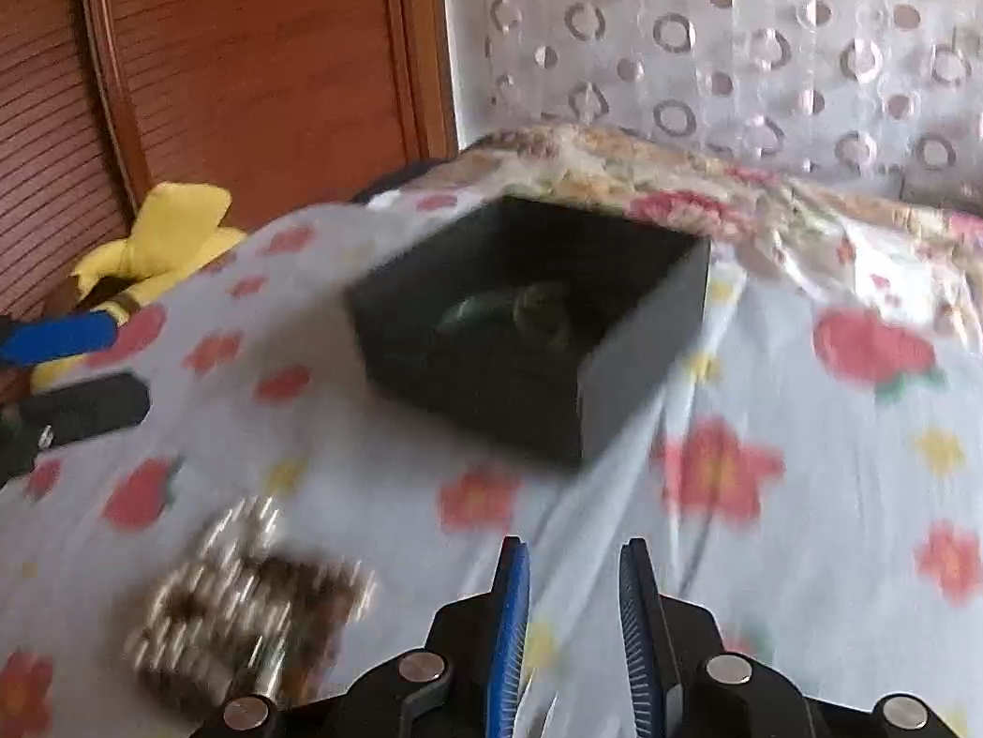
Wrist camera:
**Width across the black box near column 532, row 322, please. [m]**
0.15 m

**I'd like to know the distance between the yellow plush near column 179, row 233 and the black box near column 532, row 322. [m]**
0.58 m

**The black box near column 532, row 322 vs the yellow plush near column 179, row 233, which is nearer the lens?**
the black box

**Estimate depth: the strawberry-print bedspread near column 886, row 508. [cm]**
21 cm

